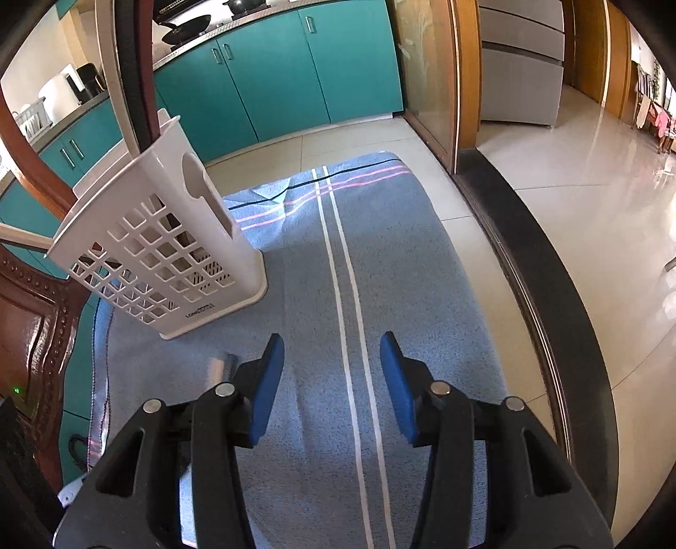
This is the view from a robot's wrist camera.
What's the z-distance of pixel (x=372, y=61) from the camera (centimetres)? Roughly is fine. roughly 98 centimetres
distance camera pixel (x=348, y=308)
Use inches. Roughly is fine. roughly 7 inches
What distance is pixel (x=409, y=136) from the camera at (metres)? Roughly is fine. roughly 1.14 metres
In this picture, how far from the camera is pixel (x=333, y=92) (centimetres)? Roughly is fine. roughly 113 centimetres
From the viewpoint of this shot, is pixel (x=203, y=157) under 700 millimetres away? no
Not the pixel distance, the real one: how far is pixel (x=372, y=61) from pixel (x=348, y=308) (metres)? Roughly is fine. roughly 1.38 metres
